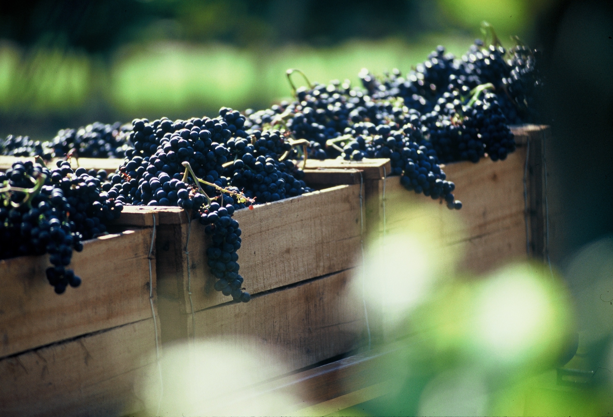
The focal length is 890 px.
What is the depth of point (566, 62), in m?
1.31
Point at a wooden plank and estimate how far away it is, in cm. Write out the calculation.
Location: (265, 246)
Edges: (158, 277), (358, 220)
Size in pixels = sqrt((358 - 158)^2 + (277 - 220)^2) = 208 px
True size ≈ 26.4 cm
Distance = focal length * true size / size in pixels = 890 * 26.4 / 208 = 113.0 cm
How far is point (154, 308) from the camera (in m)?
1.03
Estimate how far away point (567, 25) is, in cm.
128.4
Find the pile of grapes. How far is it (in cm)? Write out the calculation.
Location: (208, 179)
Edges: (129, 136), (310, 190)
Size in pixels = sqrt((310 - 129)^2 + (190 - 136)^2) = 189 px
True size ≈ 23.9 cm
Distance = focal length * true size / size in pixels = 890 * 23.9 / 189 = 112.5 cm
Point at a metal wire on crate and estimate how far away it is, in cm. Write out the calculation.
Location: (362, 258)
Edges: (360, 172), (368, 349)
Size in pixels = sqrt((368 - 360)^2 + (349 - 172)^2) = 177 px
True size ≈ 24.3 cm
Distance = focal length * true size / size in pixels = 890 * 24.3 / 177 = 122.2 cm
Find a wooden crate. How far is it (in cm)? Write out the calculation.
Location: (271, 273)
Edges: (157, 275), (348, 278)
Size in pixels = sqrt((348 - 157)^2 + (278 - 275)^2) = 191 px
True size ≈ 24.3 cm
Distance = focal length * true size / size in pixels = 890 * 24.3 / 191 = 113.2 cm
